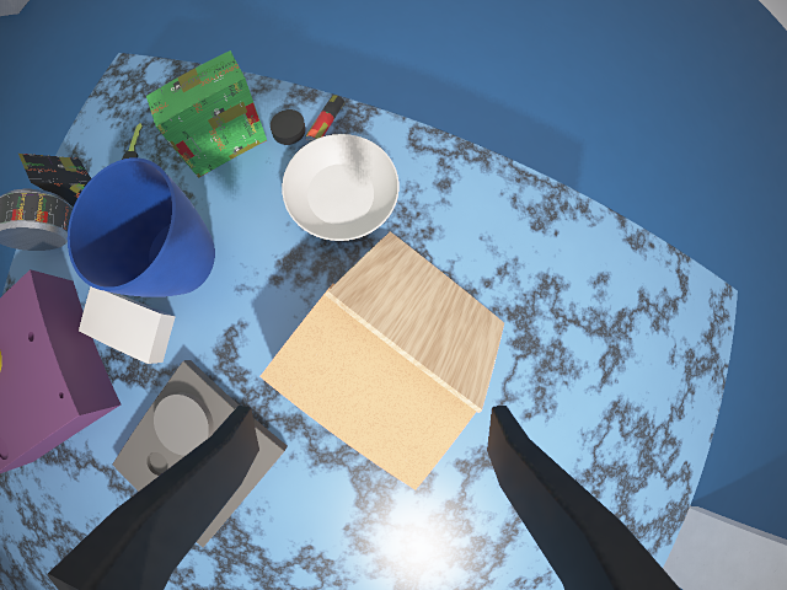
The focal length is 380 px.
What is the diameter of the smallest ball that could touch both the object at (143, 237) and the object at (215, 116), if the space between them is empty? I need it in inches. 1.2 in.
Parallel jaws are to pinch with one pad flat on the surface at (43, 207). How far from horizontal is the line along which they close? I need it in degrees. 29°.
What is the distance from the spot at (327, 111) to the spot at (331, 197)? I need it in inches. 3.2 in.
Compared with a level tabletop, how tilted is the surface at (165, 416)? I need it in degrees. 0°.
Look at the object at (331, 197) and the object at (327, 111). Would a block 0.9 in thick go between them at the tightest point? No.
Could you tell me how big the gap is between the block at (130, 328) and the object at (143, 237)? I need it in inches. 0.5 in.
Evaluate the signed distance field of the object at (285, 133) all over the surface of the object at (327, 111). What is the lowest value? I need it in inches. 0.2 in.
